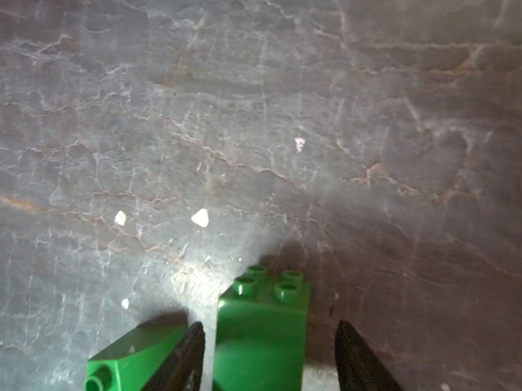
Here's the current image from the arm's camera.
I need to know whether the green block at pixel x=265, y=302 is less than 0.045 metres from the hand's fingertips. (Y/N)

Y

